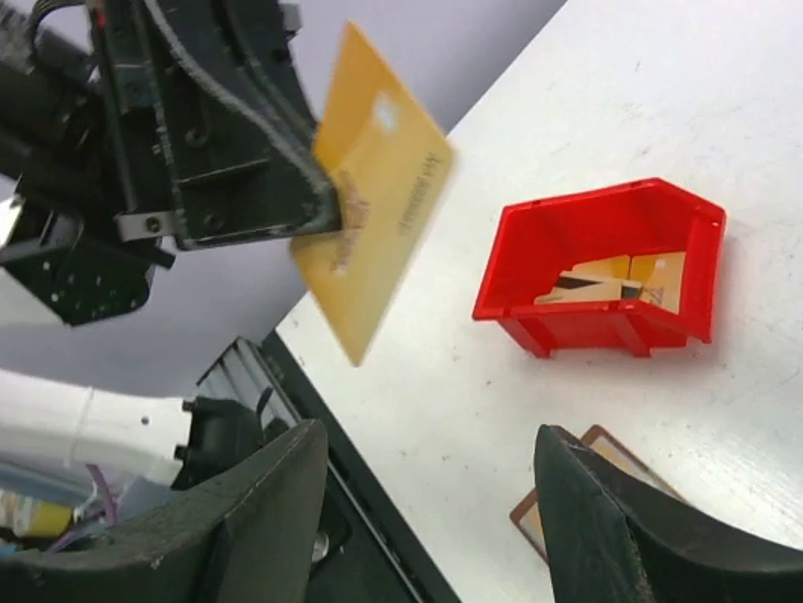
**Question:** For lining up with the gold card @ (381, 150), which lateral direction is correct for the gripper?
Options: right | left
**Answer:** left

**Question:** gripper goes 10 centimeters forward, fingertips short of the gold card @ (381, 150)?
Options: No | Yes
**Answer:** No

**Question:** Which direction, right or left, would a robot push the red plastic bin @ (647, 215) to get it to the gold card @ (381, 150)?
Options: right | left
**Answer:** left

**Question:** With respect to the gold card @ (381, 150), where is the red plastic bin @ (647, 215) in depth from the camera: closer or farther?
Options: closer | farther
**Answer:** farther

